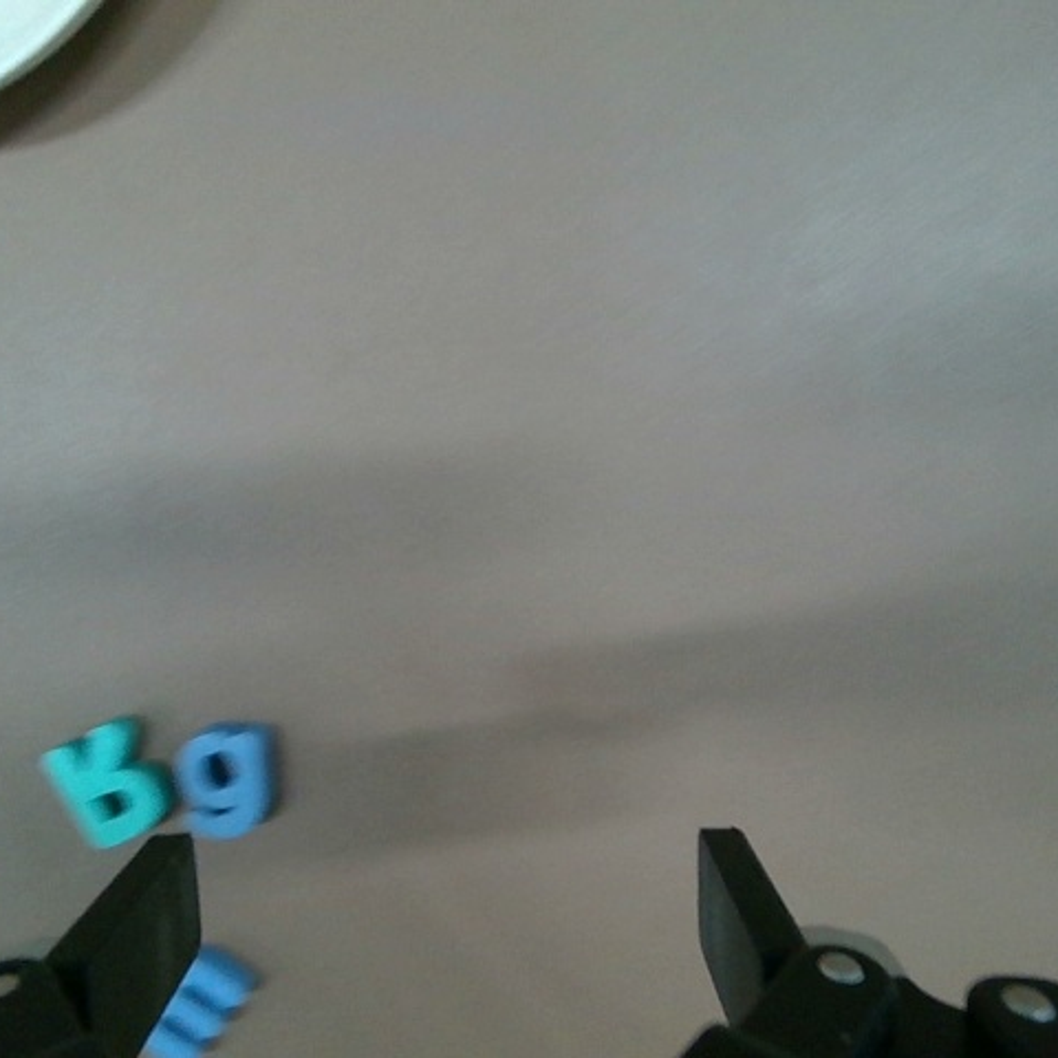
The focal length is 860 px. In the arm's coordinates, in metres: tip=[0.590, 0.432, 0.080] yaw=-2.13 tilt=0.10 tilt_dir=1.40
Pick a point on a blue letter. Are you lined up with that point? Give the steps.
Blue letter: at (115, 794)
Going straight down, the gripper lands at: (492, 696)
Gap right in the image: about -0.115 m
Gap up in the image: about -0.032 m
Image right, in the arm's axes = (cos(yaw), sin(yaw)) = (cos(-2.13), sin(-2.13)) = (-0.531, -0.848)
Image up, in the arm's axes = (-sin(yaw), cos(yaw)) = (0.848, -0.531)
Move = gap right * image right + gap up * image up = -0.115 * (-0.531, -0.848) + (-0.032) * (0.848, -0.531) = (0.034, 0.115) m
Goal = tip + move = (0.590, 0.432) + (0.034, 0.115) = (0.624, 0.547) m
Length of the move = sqrt(0.034^2 + 0.115^2) = 0.120 m
Lined up (within 0.02 m)? 0.120 >= 0.02, so no
